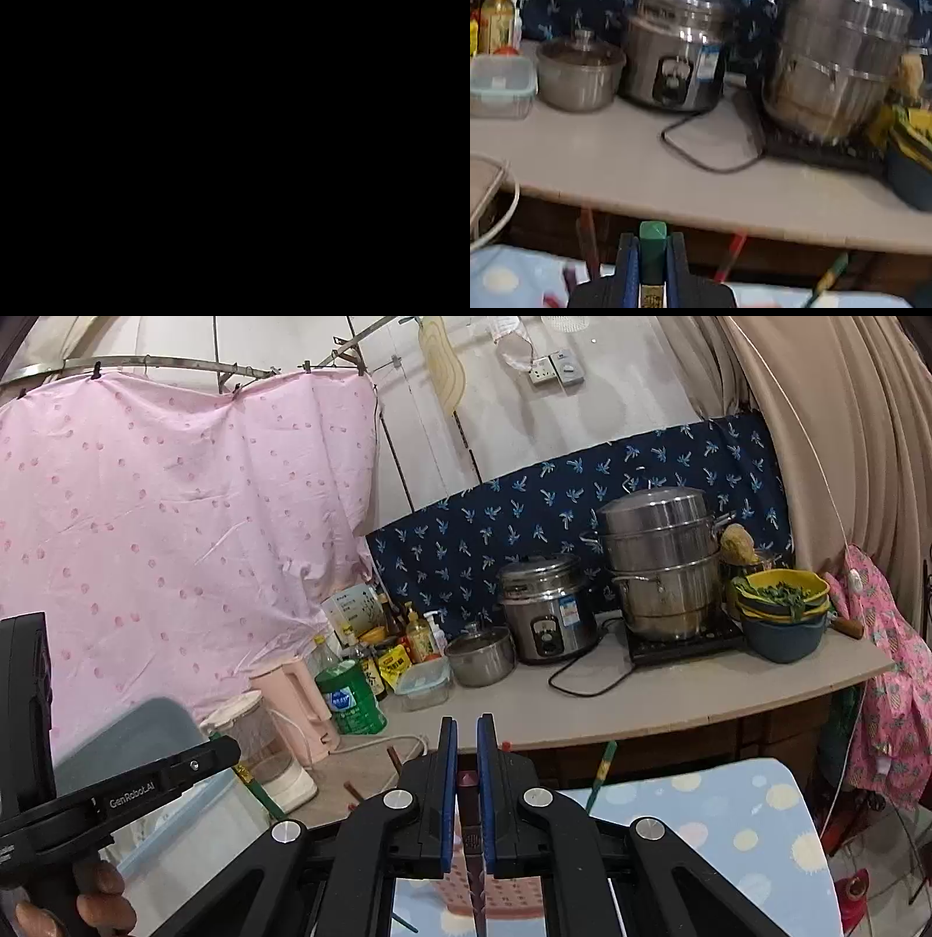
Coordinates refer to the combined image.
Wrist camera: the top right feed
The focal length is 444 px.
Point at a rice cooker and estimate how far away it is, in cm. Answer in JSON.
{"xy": [675, 55], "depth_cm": 87.1}
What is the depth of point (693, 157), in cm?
82.1
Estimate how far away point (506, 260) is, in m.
0.564
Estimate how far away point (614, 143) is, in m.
0.815
